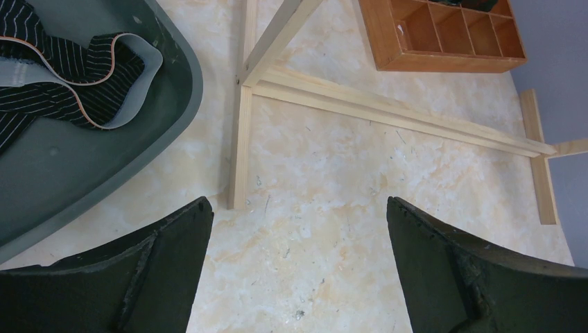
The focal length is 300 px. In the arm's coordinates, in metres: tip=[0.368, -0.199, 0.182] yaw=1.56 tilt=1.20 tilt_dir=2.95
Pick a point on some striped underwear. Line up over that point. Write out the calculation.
Striped underwear: at (66, 83)
Where the gripper would land: (227, 230)
Error right in the image: about -0.136 m
Error up in the image: about 0.094 m
Image right, in the arm's axes = (cos(yaw), sin(yaw)) = (cos(1.56), sin(1.56)) = (0.011, 1.000)
Image up, in the arm's axes = (-sin(yaw), cos(yaw)) = (-1.000, 0.011)
Move = error right * image right + error up * image up = -0.136 * (0.011, 1.000) + 0.094 * (-1.000, 0.011) = (-0.095, -0.135) m
Goal = tip + move = (0.368, -0.199) + (-0.095, -0.135) = (0.273, -0.334) m
Distance to move = sqrt((-0.095)^2 + (-0.135)^2) = 0.165 m
Lined up already (within 0.02 m)? 0.165 >= 0.02, so no
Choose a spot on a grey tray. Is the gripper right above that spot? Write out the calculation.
Grey tray: at (68, 163)
Where the gripper would land: (227, 230)
Error right in the image: about -0.137 m
Error up in the image: about 0.047 m
Image right, in the arm's axes = (cos(yaw), sin(yaw)) = (cos(1.56), sin(1.56)) = (0.011, 1.000)
Image up, in the arm's axes = (-sin(yaw), cos(yaw)) = (-1.000, 0.011)
Move = error right * image right + error up * image up = -0.137 * (0.011, 1.000) + 0.047 * (-1.000, 0.011) = (-0.049, -0.136) m
Goal = tip + move = (0.368, -0.199) + (-0.049, -0.136) = (0.319, -0.335) m
Distance to move = sqrt((-0.049)^2 + (-0.136)^2) = 0.145 m
Lined up (within 0.02 m)? 0.145 >= 0.02, so no
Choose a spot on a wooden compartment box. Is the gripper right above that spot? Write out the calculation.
Wooden compartment box: at (429, 36)
Where the gripper would land: (227, 230)
Error right in the image: about 0.272 m
Error up in the image: about 0.293 m
Image right, in the arm's axes = (cos(yaw), sin(yaw)) = (cos(1.56), sin(1.56)) = (0.011, 1.000)
Image up, in the arm's axes = (-sin(yaw), cos(yaw)) = (-1.000, 0.011)
Move = error right * image right + error up * image up = 0.272 * (0.011, 1.000) + 0.293 * (-1.000, 0.011) = (-0.290, 0.275) m
Goal = tip + move = (0.368, -0.199) + (-0.290, 0.275) = (0.078, 0.076) m
Distance to move = sqrt((-0.290)^2 + 0.275^2) = 0.400 m
Lined up (within 0.02 m)? 0.400 >= 0.02, so no
